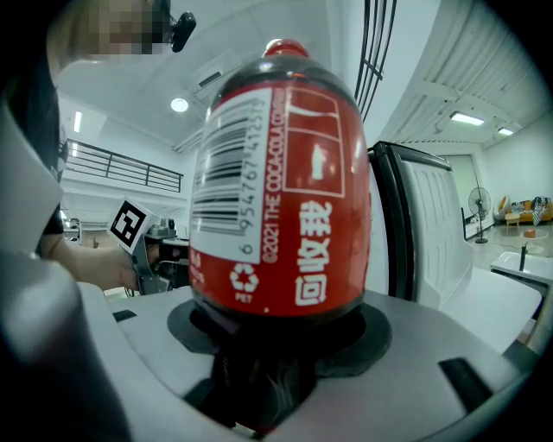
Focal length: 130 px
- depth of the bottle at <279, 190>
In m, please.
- about 0.047 m
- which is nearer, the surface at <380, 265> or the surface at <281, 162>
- the surface at <281, 162>
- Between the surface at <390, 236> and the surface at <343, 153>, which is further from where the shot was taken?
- the surface at <390, 236>
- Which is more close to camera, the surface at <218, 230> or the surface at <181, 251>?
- the surface at <218, 230>
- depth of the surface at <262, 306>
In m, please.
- about 0.045 m
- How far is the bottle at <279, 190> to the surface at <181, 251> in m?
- about 0.194 m
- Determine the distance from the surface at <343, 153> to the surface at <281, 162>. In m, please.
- about 0.031 m
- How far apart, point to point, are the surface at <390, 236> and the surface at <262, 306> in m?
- about 0.283 m
